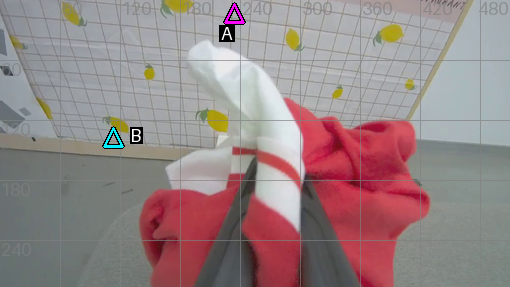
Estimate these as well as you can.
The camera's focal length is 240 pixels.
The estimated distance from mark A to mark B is 24.3 inches.
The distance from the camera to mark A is 25.0 inches.
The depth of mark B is 35.1 inches.
